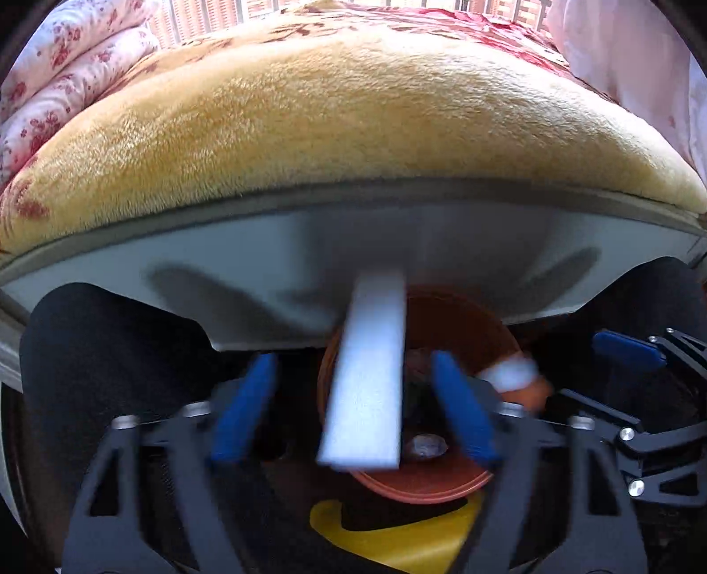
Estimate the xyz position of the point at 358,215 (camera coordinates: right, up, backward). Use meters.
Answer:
(0.004, 0.052, -0.194)

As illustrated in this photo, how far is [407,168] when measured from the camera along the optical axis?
0.383 feet

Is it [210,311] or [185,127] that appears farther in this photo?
[210,311]

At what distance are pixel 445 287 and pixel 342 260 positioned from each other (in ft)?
0.450

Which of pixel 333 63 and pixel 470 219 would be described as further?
pixel 470 219

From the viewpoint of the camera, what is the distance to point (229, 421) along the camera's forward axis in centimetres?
7.0

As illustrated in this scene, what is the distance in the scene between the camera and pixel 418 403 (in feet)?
1.292

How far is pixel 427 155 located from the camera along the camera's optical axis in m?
0.111

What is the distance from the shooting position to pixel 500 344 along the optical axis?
29.4cm

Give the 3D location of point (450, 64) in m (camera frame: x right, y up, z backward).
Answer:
(0.048, 0.110, -0.095)

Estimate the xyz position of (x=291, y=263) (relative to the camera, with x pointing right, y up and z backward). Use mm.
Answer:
(-56, 21, -243)

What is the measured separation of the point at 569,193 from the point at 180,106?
0.260 meters

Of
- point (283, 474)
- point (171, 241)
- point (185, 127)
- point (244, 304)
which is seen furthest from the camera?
point (283, 474)

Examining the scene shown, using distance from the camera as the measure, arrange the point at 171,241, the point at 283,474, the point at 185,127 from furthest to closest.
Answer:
the point at 283,474
the point at 171,241
the point at 185,127

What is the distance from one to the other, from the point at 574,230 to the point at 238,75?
0.314 meters

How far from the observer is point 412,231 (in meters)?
0.217

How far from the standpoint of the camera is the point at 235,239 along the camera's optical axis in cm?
20.4

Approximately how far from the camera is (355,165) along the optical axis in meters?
0.113

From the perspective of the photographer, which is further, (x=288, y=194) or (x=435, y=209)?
(x=435, y=209)

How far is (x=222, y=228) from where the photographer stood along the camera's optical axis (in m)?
0.190

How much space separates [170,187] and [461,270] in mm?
272

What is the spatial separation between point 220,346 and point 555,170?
48.6cm

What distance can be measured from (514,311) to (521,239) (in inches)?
9.76
